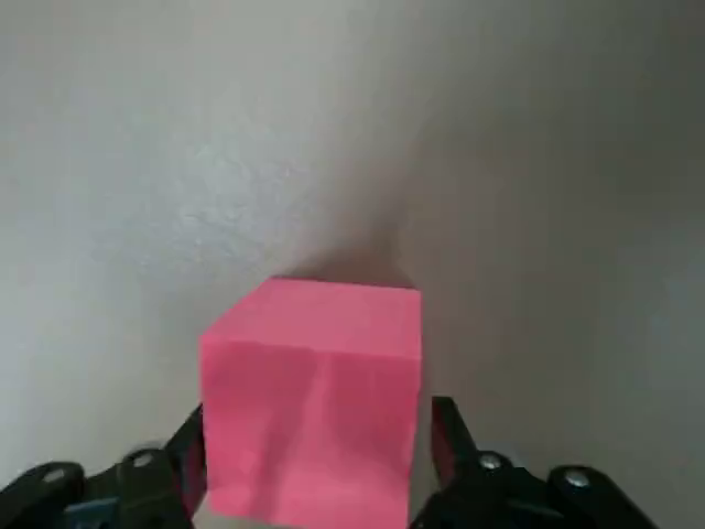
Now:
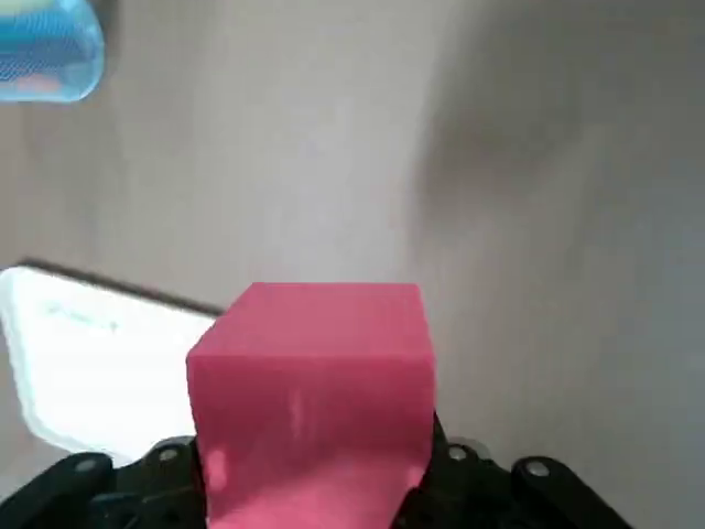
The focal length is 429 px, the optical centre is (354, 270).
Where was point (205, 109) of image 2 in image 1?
out of view
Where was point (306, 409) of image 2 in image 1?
moved
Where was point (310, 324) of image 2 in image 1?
moved
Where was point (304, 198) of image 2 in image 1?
out of view
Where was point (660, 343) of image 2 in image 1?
[156, 388]
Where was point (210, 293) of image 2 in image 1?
out of view
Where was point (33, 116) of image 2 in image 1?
out of view
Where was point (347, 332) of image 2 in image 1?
moved
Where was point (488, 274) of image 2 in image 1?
out of view
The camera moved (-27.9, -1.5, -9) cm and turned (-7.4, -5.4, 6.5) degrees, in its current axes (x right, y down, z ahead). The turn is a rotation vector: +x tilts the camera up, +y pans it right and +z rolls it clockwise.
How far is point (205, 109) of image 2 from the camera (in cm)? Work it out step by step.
Match in image 1: out of view, so can't triangulate
Depth by eye ≈ 29.3 cm
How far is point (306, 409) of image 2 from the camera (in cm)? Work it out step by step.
Match in image 1: it moved, so can't triangulate
Depth by eye ≈ 10.4 cm
